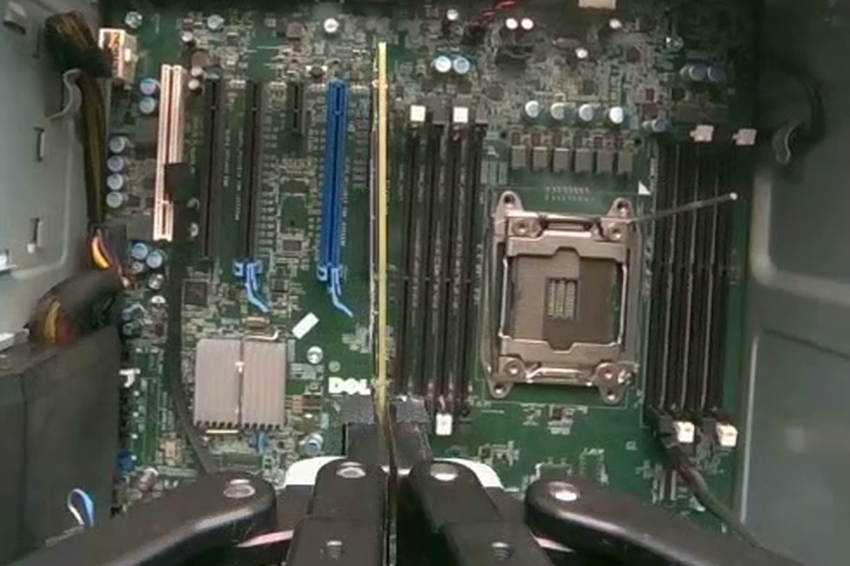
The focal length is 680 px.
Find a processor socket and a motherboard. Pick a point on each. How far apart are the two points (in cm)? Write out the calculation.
Processor socket: at (563, 274), depth ≈ 33.3 cm
Motherboard: at (516, 248), depth ≈ 33.2 cm
Gap in the image plane ≈ 2.7 cm
Depth gap = 33.3 − 33.2 = 0.1 cm
Straight-line distance = √(gap in the image plane² + depth gap²) = √(2.7² + 0.1²) = 2.7 cm
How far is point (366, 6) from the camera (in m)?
0.34
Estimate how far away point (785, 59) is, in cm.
31.4
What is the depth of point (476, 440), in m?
0.34
